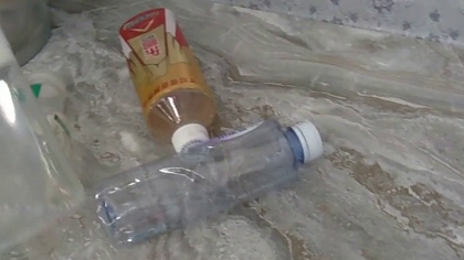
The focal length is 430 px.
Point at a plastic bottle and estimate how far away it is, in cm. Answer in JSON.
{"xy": [162, 196], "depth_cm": 32.0}
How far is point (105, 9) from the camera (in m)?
0.593
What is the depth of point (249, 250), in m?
0.331
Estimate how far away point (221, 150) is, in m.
0.334
